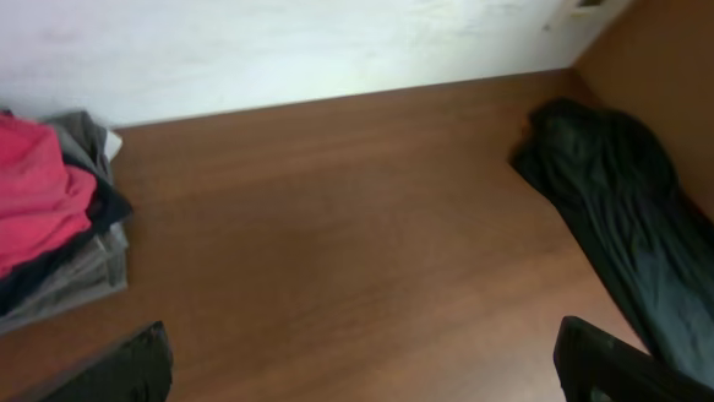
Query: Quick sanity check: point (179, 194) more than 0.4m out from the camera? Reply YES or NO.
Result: YES
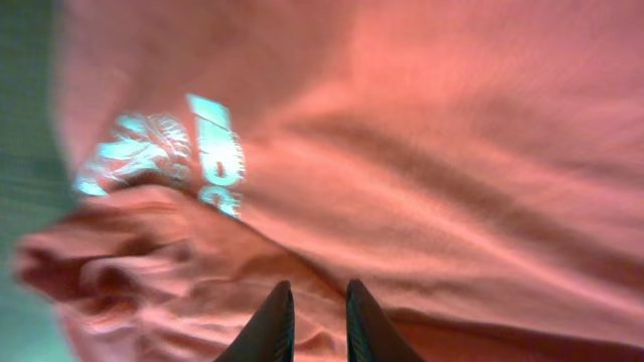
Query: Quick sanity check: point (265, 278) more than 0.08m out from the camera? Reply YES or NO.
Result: YES
